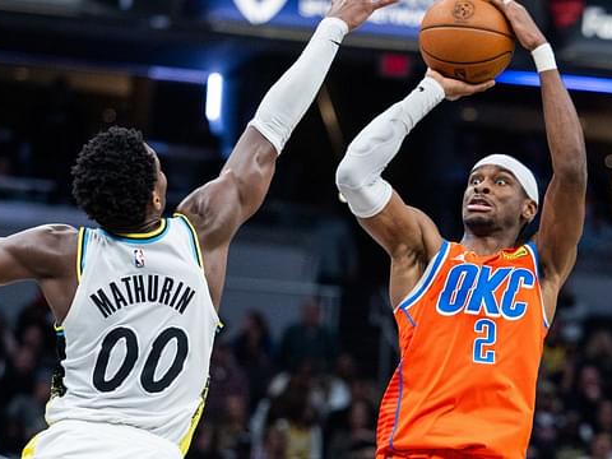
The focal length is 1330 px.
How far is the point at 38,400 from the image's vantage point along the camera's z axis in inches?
460

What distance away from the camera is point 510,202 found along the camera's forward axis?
5.49m

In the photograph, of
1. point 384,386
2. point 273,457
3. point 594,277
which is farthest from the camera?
point 594,277

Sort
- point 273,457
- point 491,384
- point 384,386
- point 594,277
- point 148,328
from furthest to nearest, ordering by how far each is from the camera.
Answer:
point 594,277 > point 384,386 > point 273,457 > point 491,384 > point 148,328

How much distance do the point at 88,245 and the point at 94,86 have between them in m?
16.2

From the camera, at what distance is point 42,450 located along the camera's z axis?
4106mm

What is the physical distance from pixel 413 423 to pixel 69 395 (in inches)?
57.4

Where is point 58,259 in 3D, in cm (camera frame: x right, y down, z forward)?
(-78, 9, 418)

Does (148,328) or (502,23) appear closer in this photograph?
(148,328)

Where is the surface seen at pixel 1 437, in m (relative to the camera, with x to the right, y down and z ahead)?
(-2.55, 1.75, 11.20)

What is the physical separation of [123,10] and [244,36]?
113 cm

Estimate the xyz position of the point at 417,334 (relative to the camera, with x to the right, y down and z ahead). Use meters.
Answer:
(0.44, 0.41, 5.22)

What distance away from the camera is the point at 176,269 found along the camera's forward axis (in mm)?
4243

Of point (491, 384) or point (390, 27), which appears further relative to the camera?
point (390, 27)

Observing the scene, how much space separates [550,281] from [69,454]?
7.33ft

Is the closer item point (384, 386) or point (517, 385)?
point (517, 385)

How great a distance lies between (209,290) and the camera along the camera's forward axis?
4378 mm

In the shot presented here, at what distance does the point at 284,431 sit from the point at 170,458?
7.50 meters

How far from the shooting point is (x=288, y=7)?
39.9 feet

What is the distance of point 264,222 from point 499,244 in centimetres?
1076

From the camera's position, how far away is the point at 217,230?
443 cm

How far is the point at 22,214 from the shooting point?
51.0ft

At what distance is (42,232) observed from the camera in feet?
13.9
